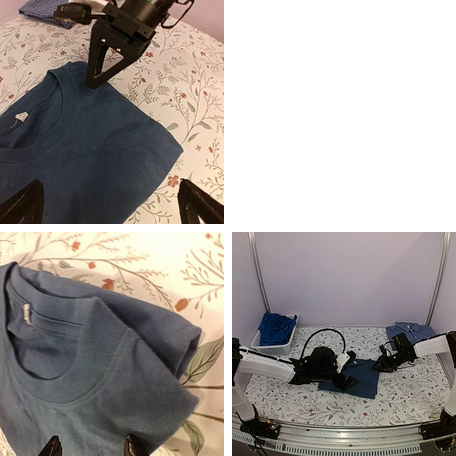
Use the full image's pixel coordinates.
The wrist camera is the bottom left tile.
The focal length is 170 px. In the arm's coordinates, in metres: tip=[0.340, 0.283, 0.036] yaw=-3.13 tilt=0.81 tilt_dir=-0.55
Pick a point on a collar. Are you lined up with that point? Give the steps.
Collar: at (78, 385)
Going straight down, the gripper lands at: (110, 431)
Error right in the image ~ -0.024 m
Error up in the image ~ 0.029 m
Image right, in the arm's axes = (cos(yaw), sin(yaw)) = (cos(-3.13), sin(-3.13)) = (-1.000, -0.012)
Image up, in the arm's axes = (-sin(yaw), cos(yaw)) = (0.012, -1.000)
Move = error right * image right + error up * image up = -0.024 * (-1.000, -0.012) + 0.029 * (0.012, -1.000) = (0.024, -0.029) m
Target = tip + move = (0.340, 0.283) + (0.024, -0.029) = (0.364, 0.254) m
Distance to move = sqrt(0.024**2 + (-0.029)**2) = 0.038 m
Lined up (within 0.02 m)? 0.038 >= 0.02, so no
